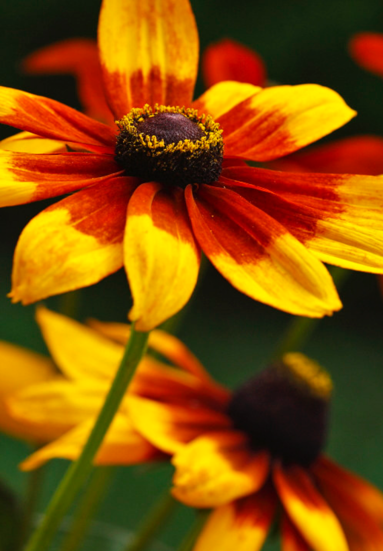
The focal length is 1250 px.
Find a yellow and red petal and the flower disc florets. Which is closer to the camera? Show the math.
Yellow and red petal: pixel (259, 254), depth ≈ 18.7 cm
Flower disc florets: pixel (285, 409), depth ≈ 24.8 cm
Comparison: 18.7 < 24.8
Closer: yellow and red petal
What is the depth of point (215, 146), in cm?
19.8
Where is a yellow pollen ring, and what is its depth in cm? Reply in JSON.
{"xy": [308, 374], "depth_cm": 25.0}
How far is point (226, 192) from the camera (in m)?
0.196
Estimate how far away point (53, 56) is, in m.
0.296
